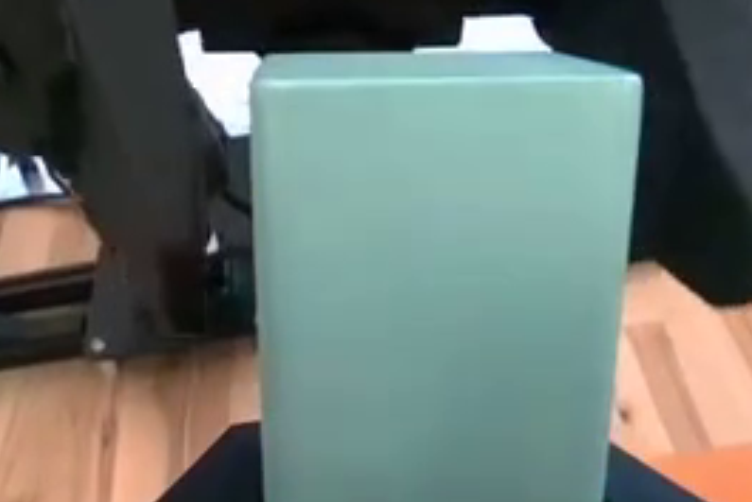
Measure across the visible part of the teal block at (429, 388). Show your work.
True span ≈ 2.9 cm
Edge pixels: (265, 388), (611, 388)
Span in the image = 611 − 265 = 346 px
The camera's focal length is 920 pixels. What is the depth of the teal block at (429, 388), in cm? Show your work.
Depth = focal length × true span ÷ span in the image = 920 × 2.9 ÷ 346 = 7.7 cm
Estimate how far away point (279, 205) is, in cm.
7.1
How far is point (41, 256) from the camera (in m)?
0.708
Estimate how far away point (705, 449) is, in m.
0.497
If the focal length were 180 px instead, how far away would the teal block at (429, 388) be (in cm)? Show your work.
Depth = focal length × true span ÷ span in the image = 180 × 2.9 ÷ 346 = 1.5 cm
